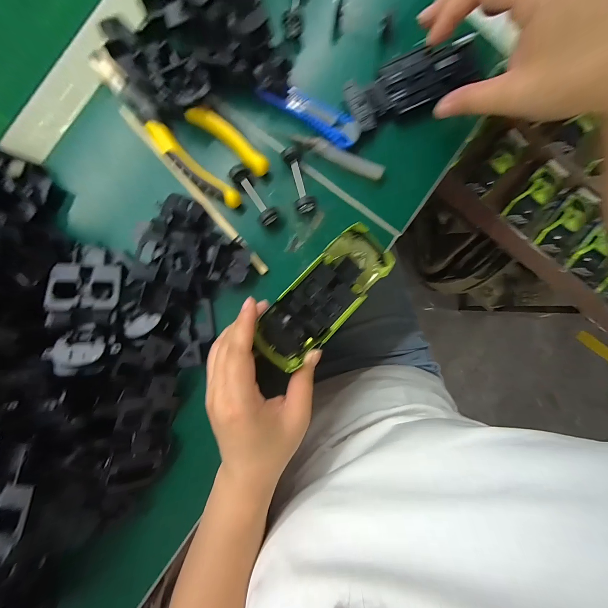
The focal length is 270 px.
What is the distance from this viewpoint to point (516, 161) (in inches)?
18.47

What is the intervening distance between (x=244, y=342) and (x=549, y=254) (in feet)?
1.81

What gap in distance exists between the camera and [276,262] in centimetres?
25.4

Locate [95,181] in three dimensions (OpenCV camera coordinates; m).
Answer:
(-0.201, -0.118, 0.262)

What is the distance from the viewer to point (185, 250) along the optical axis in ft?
0.75

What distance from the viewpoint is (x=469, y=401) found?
0.98 m

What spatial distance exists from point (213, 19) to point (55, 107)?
0.15 m

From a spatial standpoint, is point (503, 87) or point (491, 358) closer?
point (503, 87)

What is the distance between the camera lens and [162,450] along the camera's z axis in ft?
0.80

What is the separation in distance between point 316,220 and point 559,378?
3.842ft

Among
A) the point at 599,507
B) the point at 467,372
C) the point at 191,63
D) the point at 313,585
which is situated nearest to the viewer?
the point at 599,507

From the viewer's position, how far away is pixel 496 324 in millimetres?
1094

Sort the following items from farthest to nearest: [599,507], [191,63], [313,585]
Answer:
[191,63], [313,585], [599,507]

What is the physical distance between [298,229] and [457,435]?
229 millimetres

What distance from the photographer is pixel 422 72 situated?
240 millimetres

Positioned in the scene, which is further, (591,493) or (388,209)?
(388,209)

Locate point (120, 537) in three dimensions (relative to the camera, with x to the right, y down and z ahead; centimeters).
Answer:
(-18.1, 23.0, 26.9)

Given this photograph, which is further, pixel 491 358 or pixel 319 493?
pixel 491 358

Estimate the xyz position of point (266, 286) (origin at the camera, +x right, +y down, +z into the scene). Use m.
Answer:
(-0.035, -0.016, 0.255)

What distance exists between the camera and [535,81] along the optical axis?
17.8 centimetres

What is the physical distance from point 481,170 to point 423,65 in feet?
1.07

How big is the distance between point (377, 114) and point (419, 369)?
1.124 feet

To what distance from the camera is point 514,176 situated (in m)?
0.46
